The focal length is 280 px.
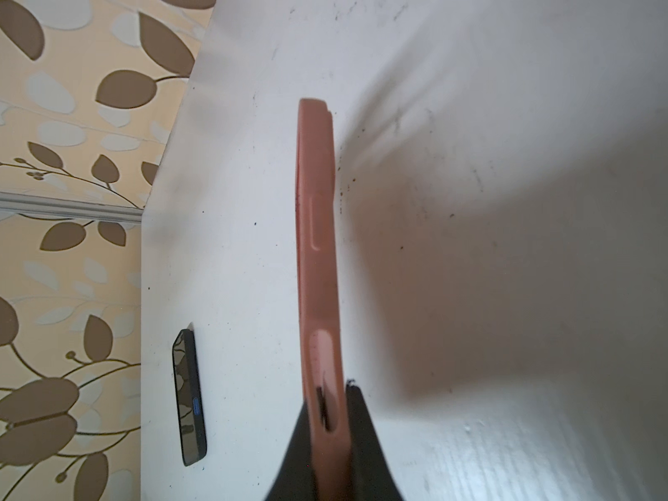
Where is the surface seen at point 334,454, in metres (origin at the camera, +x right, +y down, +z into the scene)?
(0.000, 0.048, 0.072)

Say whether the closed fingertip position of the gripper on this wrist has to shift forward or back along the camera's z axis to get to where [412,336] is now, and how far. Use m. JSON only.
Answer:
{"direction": "forward", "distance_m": 0.040}

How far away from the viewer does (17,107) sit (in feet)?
1.63

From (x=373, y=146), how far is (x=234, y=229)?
195mm

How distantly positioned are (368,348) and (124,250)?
918 millimetres

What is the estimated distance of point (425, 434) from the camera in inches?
5.07

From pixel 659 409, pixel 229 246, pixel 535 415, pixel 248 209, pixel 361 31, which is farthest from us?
pixel 229 246

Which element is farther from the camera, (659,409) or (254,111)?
(254,111)

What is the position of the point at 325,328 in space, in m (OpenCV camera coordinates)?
(-0.003, 0.021, 0.083)

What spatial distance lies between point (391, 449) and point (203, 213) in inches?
13.87

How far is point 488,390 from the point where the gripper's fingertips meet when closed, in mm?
63

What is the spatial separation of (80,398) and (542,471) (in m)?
0.91

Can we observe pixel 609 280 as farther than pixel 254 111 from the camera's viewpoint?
No

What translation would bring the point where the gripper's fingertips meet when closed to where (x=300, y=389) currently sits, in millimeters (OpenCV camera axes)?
(-22, 44, 107)

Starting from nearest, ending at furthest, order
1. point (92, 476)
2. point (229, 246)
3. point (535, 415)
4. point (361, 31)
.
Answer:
point (535, 415), point (361, 31), point (229, 246), point (92, 476)

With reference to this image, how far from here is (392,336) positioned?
0.14 m

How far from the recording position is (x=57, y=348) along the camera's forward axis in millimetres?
664

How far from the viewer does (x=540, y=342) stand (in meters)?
0.10

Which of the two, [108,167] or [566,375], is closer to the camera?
[566,375]

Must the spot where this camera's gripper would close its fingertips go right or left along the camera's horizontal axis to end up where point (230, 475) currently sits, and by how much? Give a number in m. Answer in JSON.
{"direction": "left", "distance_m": 0.102}

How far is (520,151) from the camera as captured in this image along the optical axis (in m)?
0.10

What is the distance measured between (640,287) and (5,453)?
96.3 cm

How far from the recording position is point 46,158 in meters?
0.61

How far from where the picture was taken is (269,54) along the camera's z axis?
261mm

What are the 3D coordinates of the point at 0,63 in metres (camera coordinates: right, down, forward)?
(-0.521, -0.273, 0.431)

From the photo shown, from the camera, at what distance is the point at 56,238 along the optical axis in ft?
2.40
